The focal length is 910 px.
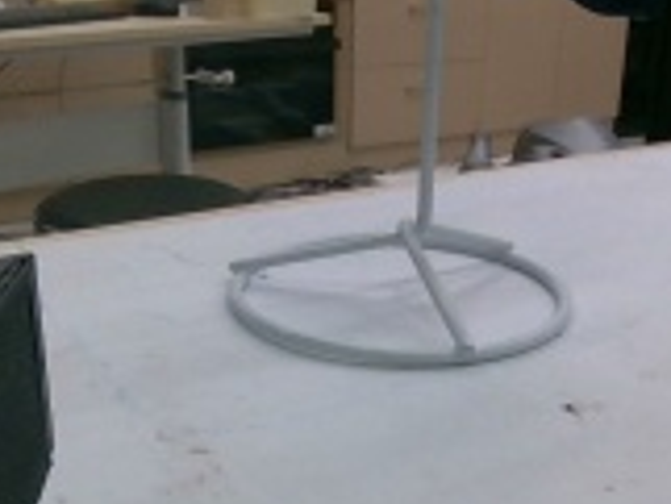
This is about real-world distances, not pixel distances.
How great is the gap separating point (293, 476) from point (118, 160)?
189.8 cm

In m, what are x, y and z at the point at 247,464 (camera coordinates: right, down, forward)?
(-0.025, 0.059, 0.250)

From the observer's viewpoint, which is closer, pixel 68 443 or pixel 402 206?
pixel 68 443

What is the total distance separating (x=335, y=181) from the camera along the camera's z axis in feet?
10.007

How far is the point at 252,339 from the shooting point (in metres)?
0.329

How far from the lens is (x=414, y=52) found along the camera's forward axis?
3089 millimetres

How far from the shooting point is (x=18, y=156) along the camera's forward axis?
74.08 inches

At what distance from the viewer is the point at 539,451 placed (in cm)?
25.9

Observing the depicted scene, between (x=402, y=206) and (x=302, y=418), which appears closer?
(x=302, y=418)

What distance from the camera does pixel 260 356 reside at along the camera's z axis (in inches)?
12.45

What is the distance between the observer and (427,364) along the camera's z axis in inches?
12.20

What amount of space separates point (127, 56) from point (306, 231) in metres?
2.239

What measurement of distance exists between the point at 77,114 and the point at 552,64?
1978 mm

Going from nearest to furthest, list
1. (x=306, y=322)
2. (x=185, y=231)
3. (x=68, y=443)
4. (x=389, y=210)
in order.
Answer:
(x=68, y=443) < (x=306, y=322) < (x=185, y=231) < (x=389, y=210)

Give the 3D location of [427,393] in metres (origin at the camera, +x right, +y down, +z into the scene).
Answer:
(0.029, 0.046, 0.291)

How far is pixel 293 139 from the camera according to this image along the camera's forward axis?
301.4 centimetres

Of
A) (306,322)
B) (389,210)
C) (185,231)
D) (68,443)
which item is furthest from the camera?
(389,210)

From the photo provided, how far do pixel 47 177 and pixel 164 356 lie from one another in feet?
5.700

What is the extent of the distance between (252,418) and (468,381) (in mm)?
74

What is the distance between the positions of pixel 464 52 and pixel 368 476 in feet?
9.969

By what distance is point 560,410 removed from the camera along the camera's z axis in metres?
0.282

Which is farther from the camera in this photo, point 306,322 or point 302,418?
point 306,322

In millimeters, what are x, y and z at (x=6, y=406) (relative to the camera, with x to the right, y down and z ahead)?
(-29, 14, 79)
